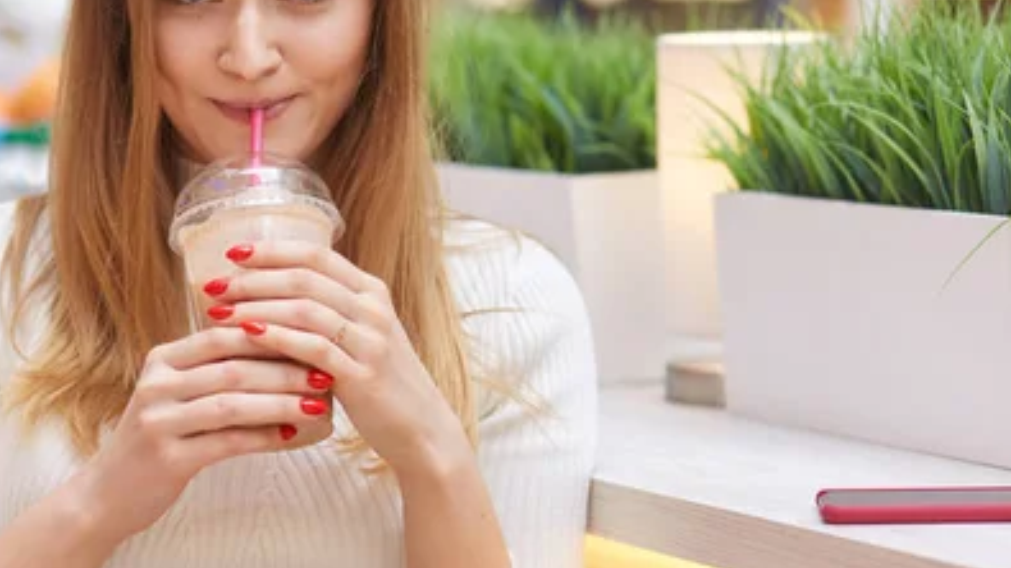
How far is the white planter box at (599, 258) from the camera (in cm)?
242.2
